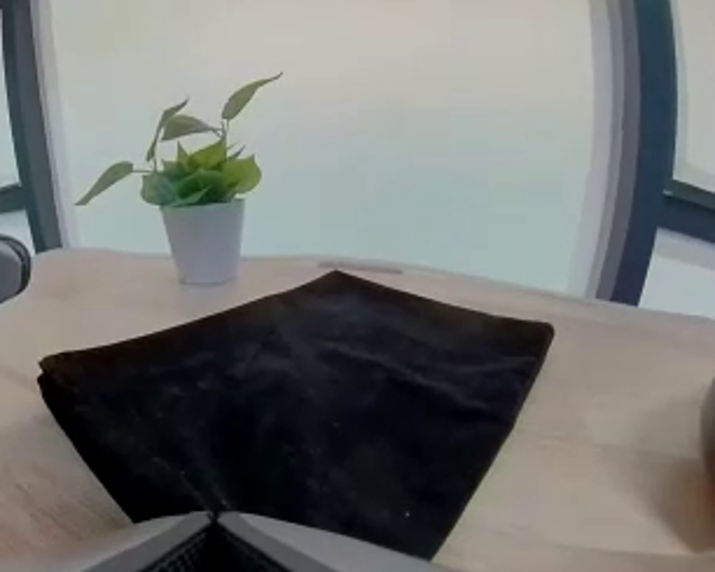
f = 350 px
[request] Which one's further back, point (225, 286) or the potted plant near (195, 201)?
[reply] point (225, 286)
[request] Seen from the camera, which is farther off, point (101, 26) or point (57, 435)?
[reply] point (101, 26)
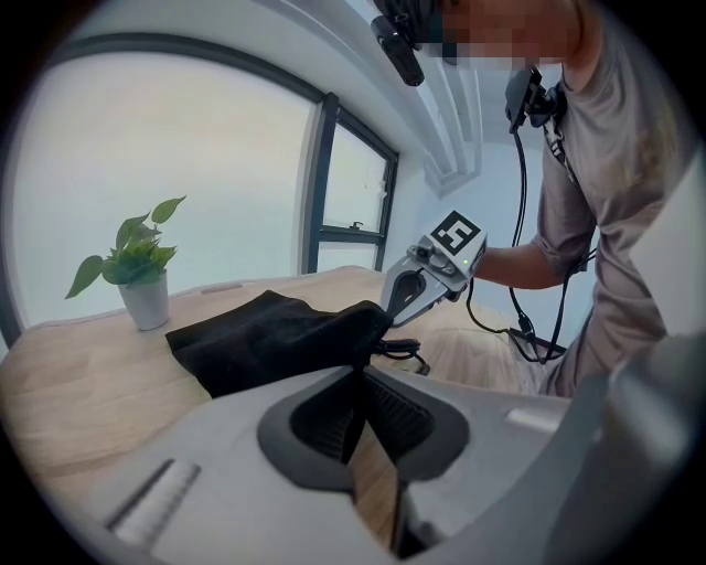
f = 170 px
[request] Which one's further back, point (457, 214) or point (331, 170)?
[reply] point (331, 170)
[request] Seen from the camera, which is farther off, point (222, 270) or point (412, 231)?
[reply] point (412, 231)
